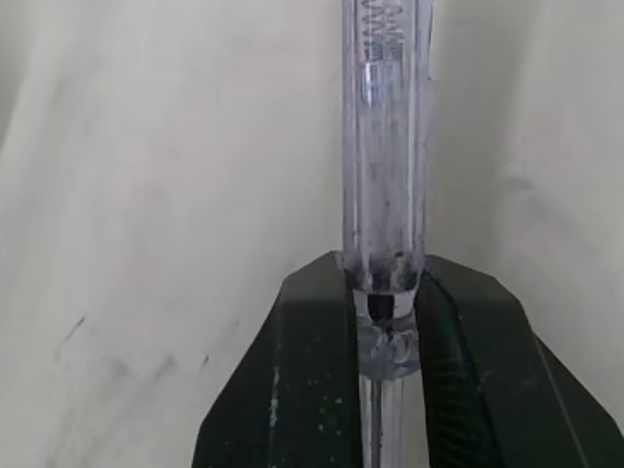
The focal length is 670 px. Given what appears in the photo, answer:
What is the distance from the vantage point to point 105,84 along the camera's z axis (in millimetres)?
127

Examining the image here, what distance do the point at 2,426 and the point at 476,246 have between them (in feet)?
0.321

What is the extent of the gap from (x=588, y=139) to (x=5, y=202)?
4.30 inches

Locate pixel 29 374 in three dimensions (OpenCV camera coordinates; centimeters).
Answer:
(-5.5, 2.8, 13.1)

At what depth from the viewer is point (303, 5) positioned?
118 millimetres

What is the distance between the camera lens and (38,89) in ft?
0.430

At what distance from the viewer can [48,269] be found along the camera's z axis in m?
0.130

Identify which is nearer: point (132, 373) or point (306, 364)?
point (306, 364)

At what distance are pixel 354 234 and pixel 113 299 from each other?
0.183 feet

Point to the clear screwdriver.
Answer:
[392,62]

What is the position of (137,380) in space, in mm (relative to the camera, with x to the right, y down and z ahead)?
(-33, 27, 126)

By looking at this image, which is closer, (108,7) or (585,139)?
(585,139)

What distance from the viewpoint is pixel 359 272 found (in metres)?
0.094

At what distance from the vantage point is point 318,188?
0.117 m

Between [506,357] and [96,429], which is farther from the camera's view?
[96,429]

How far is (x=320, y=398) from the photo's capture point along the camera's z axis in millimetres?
64

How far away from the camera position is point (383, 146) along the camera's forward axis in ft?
0.304

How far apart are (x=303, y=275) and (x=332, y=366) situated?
0.065ft
